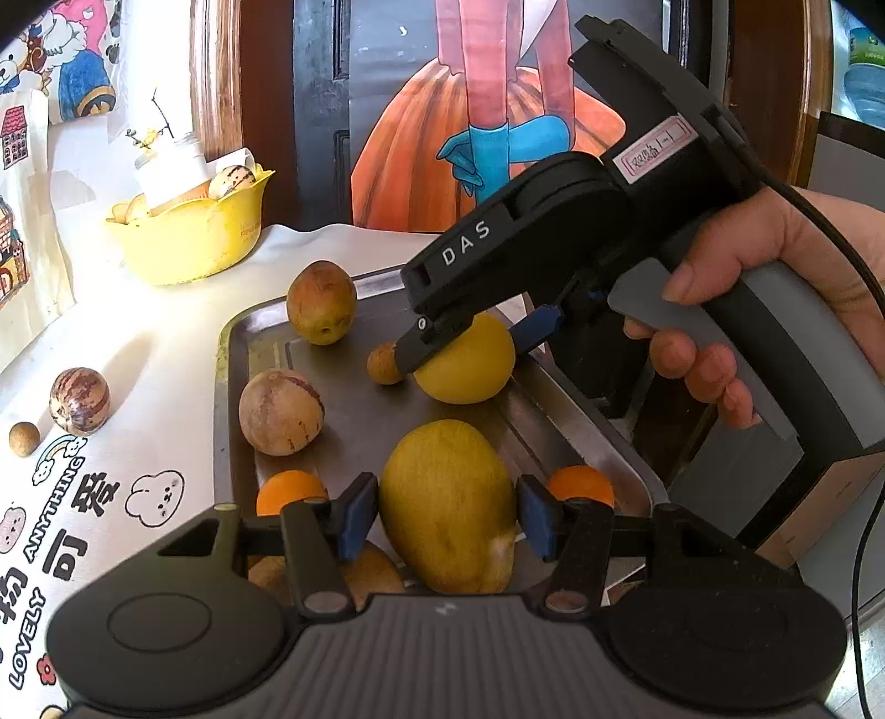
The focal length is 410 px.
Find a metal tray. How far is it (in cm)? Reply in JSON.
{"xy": [542, 428], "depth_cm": 22.5}
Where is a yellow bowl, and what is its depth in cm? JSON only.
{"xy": [198, 238], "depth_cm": 33.6}
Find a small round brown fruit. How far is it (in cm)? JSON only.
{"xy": [382, 368], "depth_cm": 24.4}
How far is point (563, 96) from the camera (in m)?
0.595
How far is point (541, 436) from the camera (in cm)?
22.0
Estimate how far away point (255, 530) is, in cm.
8.8
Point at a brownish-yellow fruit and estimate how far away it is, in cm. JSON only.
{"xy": [321, 300], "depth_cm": 25.9}
